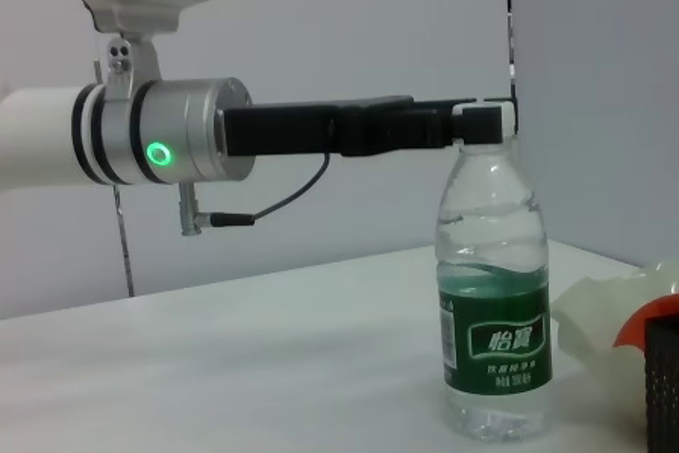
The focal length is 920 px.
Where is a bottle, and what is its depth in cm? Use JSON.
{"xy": [490, 234], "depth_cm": 46.5}
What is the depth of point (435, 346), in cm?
65.1
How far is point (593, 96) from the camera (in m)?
0.834
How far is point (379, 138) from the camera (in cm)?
47.6
